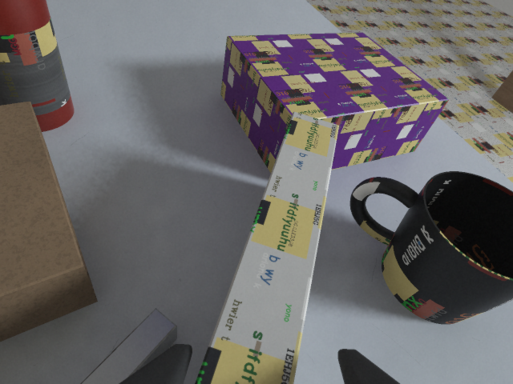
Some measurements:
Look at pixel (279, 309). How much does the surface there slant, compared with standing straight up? 90°
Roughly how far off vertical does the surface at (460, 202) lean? 4°
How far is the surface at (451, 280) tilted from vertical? 4°
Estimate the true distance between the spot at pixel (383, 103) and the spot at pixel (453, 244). 11.2cm
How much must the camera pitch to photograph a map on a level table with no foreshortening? 43°
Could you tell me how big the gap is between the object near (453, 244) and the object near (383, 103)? 4.8cm
